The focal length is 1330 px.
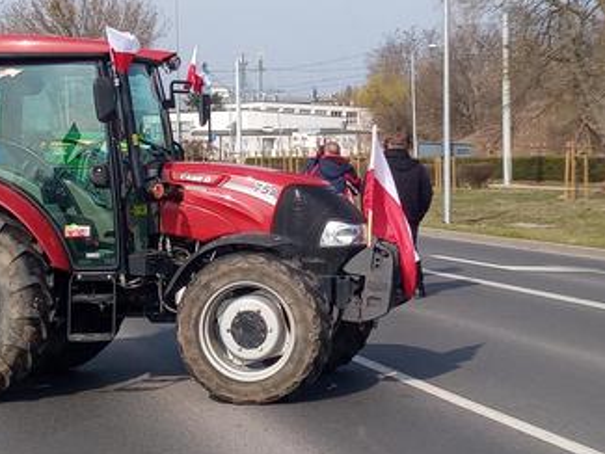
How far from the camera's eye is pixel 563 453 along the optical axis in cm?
743

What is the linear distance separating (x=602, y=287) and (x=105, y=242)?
28.8 ft

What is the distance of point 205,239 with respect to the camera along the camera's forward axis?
9.24m

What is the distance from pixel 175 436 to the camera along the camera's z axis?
8033 millimetres

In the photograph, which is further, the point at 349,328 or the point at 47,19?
the point at 47,19

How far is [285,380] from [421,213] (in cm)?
709

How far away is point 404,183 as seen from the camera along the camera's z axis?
50.3 feet

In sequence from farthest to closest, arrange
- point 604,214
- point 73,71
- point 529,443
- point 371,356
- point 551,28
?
point 551,28 > point 604,214 > point 371,356 > point 73,71 > point 529,443

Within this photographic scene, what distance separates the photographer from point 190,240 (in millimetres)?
9316

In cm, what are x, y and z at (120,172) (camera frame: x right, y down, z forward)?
(-125, -38, 912)

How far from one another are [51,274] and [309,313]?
187 cm

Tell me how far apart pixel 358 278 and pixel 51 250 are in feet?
6.86

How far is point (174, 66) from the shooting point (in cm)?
1040

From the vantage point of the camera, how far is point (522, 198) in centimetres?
4297

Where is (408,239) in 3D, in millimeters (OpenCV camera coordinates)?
(767, 86, 9624)

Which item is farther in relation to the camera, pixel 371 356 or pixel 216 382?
pixel 371 356

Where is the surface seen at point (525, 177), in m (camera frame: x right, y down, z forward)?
(10.02, -2.22, 59.52)

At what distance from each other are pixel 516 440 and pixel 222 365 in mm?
2080

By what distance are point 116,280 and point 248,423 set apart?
1.48 meters

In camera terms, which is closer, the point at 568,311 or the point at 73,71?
the point at 73,71

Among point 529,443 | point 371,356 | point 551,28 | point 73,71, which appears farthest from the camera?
point 551,28

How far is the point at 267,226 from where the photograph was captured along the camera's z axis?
361 inches

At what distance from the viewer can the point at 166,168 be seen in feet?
31.0
